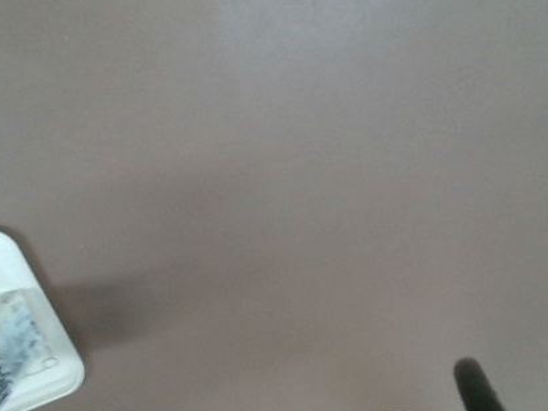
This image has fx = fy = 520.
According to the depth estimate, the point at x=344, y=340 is 0.638 meters from the camera.
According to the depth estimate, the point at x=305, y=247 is 0.606 meters from the camera.
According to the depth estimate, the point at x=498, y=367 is 0.673 meters from the camera.
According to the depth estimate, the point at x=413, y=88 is 0.581 meters from the camera.
